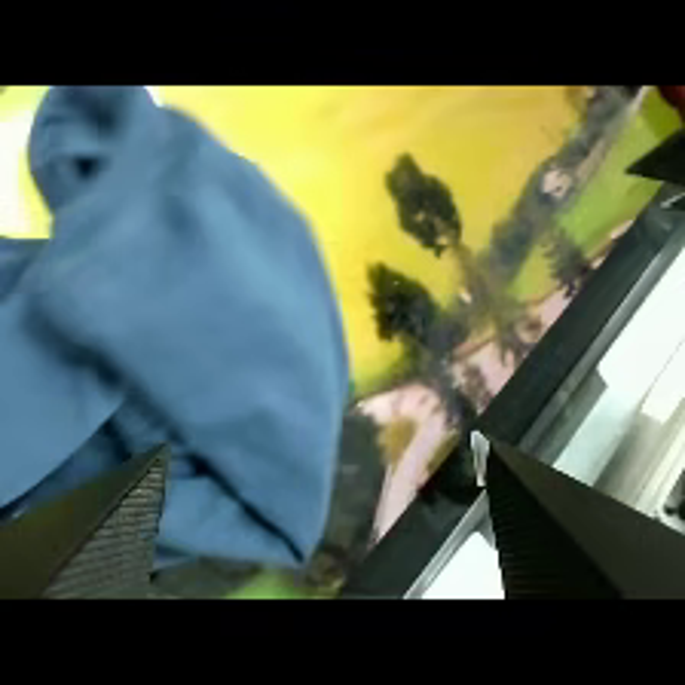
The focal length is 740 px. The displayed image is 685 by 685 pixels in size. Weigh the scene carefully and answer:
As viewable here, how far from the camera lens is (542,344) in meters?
0.604

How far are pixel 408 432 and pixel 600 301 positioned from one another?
0.240 meters

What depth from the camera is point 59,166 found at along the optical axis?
394mm

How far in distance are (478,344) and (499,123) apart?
0.184 metres

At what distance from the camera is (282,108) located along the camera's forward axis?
494mm

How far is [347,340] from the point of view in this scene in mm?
507

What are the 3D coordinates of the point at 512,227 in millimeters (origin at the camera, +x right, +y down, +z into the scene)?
(157, -103, 597)

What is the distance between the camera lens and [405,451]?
1.726ft

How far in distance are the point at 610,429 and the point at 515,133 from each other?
0.260 meters

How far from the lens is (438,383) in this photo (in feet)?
1.790

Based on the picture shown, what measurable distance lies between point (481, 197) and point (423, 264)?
84mm

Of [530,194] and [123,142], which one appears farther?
[530,194]

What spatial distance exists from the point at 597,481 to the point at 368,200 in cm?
30.4

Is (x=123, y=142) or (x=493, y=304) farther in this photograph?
(x=493, y=304)

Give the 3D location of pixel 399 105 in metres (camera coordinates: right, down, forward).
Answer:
(0.059, -0.185, 0.545)

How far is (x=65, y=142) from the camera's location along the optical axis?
39.5 centimetres

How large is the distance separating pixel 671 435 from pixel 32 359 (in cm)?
54.5

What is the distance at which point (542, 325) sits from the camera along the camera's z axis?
1.987 ft

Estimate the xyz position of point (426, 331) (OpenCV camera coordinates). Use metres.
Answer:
(0.079, -0.017, 0.544)

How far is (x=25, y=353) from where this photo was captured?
0.365 m
